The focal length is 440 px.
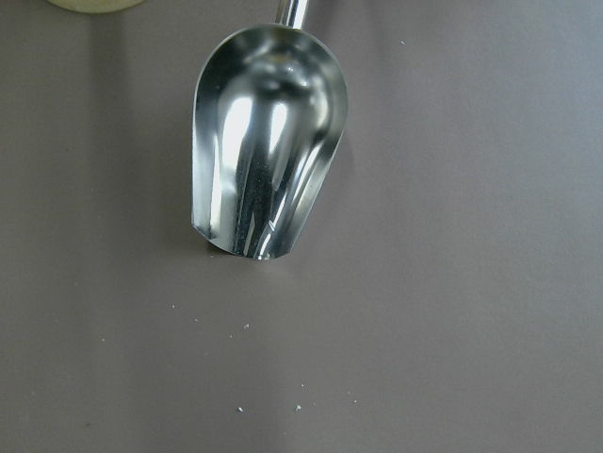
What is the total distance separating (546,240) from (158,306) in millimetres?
269

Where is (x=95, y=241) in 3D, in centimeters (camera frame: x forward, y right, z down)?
(30.9, -14.7, 1.1)

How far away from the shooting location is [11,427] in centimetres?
30.1

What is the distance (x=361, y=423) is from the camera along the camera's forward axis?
29.0 centimetres

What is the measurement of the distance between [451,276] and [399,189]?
0.069 meters

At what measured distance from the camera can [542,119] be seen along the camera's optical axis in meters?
0.301

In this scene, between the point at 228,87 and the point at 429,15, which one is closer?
the point at 228,87

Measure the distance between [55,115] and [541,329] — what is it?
37.3 cm

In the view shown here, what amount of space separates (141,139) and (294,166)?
0.389ft

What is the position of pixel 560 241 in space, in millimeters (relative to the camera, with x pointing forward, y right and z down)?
(294, 174, 11)

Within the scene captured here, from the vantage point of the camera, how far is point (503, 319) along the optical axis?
291 millimetres

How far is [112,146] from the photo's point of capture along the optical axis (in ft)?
1.032

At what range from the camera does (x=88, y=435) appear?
0.298 meters

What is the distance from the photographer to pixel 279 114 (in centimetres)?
28.2

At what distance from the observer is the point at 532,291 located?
11.48 inches

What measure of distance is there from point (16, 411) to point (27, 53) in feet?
0.848

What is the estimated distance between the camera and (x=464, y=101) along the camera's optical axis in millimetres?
305

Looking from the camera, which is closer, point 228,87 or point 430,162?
point 228,87

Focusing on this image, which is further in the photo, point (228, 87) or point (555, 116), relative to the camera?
point (555, 116)

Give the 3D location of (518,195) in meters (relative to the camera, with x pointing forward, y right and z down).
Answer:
(0.297, 0.148, -0.020)

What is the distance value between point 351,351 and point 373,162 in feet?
0.427
